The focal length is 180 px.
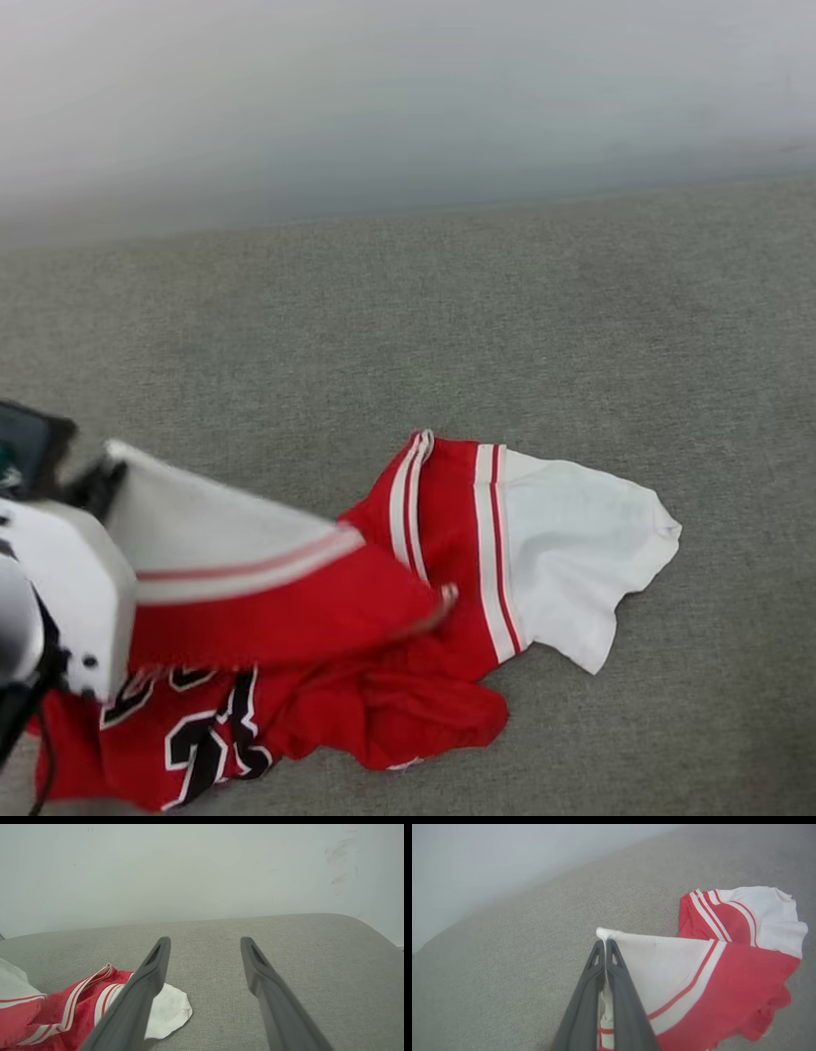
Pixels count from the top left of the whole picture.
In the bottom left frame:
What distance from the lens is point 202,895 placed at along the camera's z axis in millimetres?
603

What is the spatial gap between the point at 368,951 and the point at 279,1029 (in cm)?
37.4

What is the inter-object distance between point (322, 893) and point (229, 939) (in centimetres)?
42.8

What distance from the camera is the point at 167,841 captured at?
20.24 inches

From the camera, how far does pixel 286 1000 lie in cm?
6.9

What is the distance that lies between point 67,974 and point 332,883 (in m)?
0.76

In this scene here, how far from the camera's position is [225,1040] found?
0.21 metres

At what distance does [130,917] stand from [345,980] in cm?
64.9

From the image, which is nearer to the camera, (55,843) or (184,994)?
(184,994)

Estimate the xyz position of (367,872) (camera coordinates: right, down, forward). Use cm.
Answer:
(52.5, -20.7, 53.0)

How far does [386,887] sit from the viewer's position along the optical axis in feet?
1.81

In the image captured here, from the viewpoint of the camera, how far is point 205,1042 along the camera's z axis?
0.706ft

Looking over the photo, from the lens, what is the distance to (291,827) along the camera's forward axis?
1.571 feet

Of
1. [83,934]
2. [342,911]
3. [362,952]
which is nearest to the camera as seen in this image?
[362,952]

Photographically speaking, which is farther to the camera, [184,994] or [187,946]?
[187,946]

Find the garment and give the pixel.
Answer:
(63,1013)

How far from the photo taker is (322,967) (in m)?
0.29

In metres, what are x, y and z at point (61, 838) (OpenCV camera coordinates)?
(-0.437, -0.309, 0.522)
